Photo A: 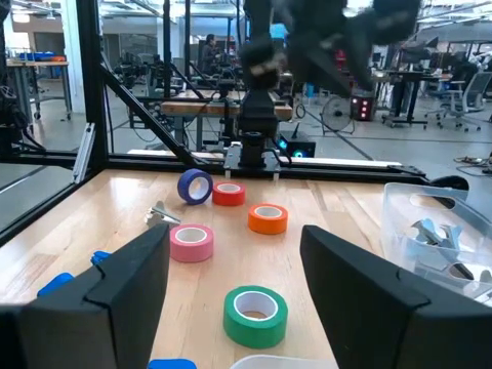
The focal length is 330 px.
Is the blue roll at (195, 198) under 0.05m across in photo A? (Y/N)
N
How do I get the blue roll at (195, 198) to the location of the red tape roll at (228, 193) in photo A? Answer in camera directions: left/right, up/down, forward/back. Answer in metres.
right by 0.060, up by 0.009 and back by 0.000
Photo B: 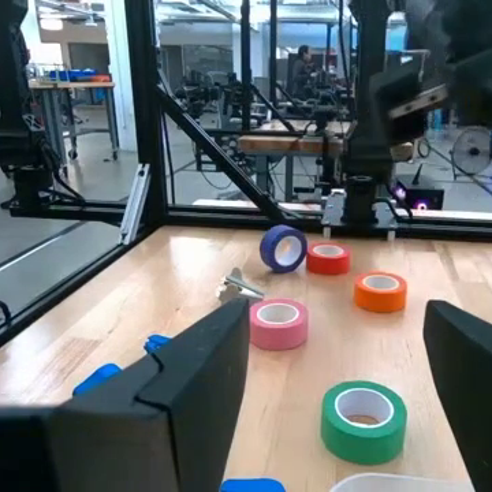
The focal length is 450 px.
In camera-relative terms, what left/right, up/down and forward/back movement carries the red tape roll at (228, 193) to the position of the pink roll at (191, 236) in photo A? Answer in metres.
left by 0.060, down by 0.056 and back by 0.136
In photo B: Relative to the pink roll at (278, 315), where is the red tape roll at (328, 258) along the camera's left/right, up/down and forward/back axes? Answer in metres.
right by 0.060, up by 0.054 and forward by 0.136
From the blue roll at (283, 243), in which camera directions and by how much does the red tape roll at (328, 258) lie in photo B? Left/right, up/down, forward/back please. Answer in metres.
right by 0.062, down by 0.020 and back by 0.041
